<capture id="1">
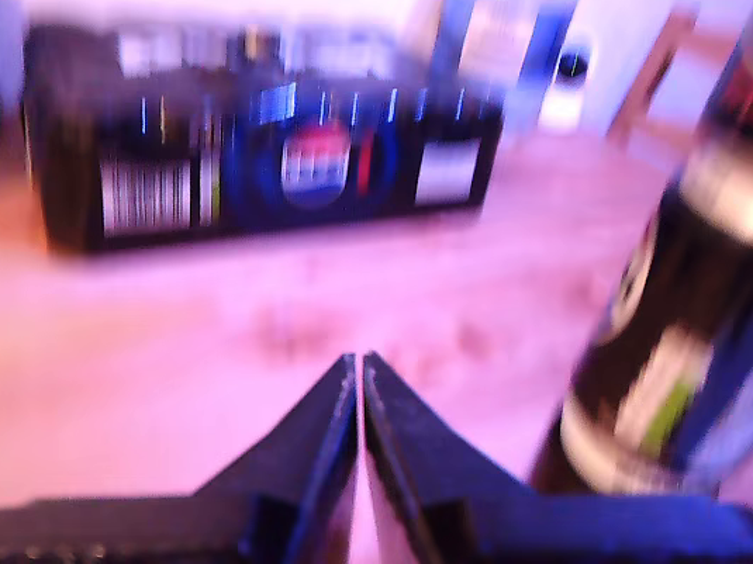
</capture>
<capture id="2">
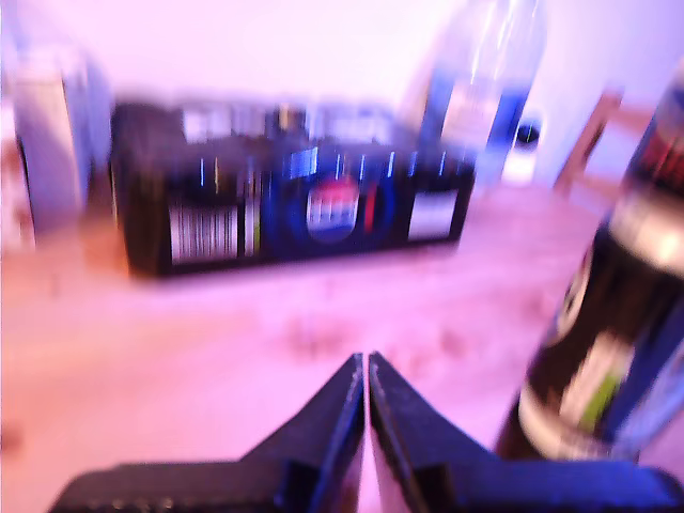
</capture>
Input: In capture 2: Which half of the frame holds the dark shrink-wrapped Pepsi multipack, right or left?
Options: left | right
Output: left
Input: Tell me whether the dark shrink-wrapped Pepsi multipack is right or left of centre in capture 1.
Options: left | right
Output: left
